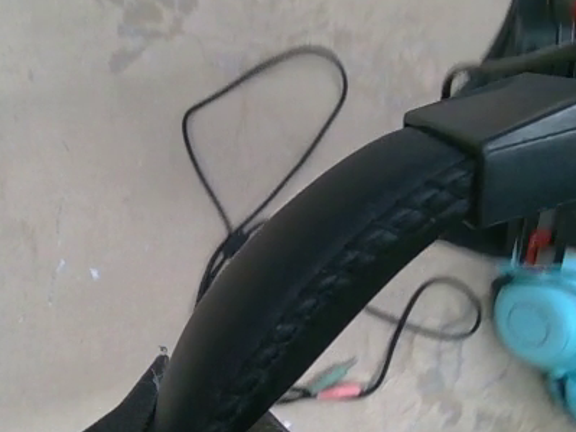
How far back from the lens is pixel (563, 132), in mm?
79
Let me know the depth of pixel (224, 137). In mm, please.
450
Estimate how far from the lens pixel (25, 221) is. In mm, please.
380
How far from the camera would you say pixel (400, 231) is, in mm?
79
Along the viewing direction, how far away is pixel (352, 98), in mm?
504
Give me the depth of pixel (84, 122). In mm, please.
410
